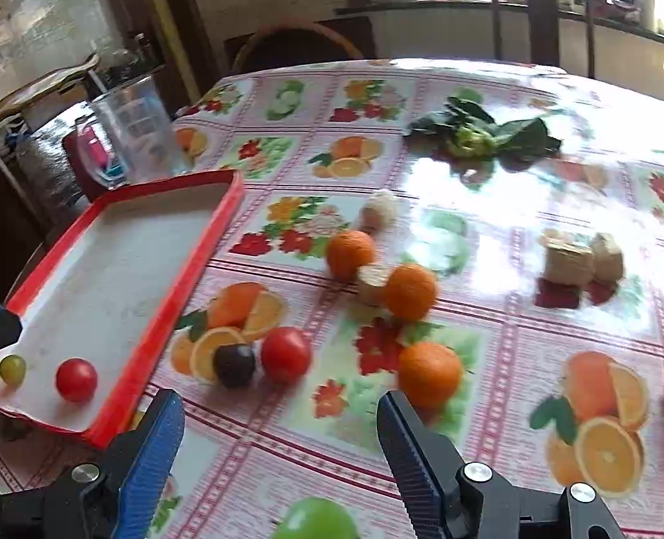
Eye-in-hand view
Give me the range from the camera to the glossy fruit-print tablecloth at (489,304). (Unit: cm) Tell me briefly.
24.3 centimeters.

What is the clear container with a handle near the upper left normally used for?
Holding and pouring drinks

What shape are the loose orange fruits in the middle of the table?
Round, like balls

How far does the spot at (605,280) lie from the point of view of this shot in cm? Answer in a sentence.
It's 23.5 centimeters away.

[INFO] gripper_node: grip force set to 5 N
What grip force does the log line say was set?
The grip force was set to 5 N.

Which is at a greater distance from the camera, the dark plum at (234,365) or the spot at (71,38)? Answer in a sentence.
The spot at (71,38) is deeper.

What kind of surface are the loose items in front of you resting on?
They are on a table covered with a shiny, patterned tablecloth.

